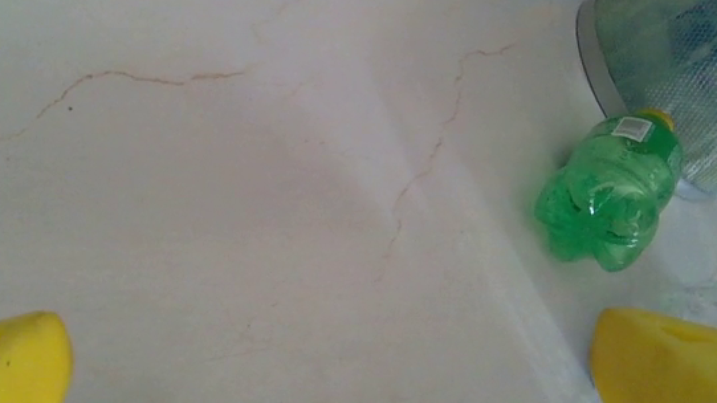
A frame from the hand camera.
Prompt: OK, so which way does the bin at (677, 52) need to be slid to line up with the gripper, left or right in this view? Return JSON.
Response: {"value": "left"}

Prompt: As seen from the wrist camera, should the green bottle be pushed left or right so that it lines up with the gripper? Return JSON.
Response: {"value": "left"}

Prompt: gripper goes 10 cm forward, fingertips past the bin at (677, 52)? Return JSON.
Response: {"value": false}

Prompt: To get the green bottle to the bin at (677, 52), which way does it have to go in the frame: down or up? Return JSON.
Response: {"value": "up"}

